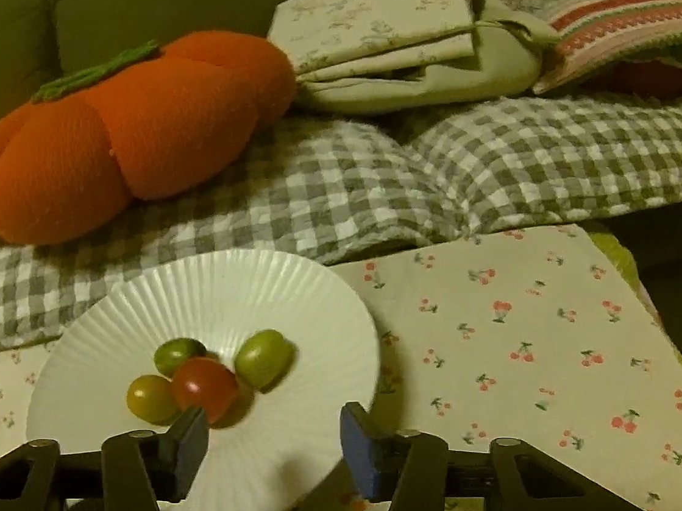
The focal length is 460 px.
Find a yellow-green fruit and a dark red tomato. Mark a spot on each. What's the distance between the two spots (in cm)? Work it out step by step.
Yellow-green fruit: pixel (262, 360), depth ≈ 26.3 cm
Dark red tomato: pixel (201, 382), depth ≈ 24.8 cm
Offset in the image plane ≈ 3.5 cm
Depth offset = 26.3 − 24.8 = 1.5 cm
Distance = √(offset in the image plane² + depth offset²) = √(3.5² + 1.5²) = 3.8 cm
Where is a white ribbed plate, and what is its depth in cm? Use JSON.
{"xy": [262, 462], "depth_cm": 21.7}
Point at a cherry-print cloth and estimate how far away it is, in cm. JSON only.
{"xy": [519, 333], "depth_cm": 25.2}
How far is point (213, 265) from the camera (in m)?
0.323
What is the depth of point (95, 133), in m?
0.311
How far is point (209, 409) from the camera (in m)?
0.245
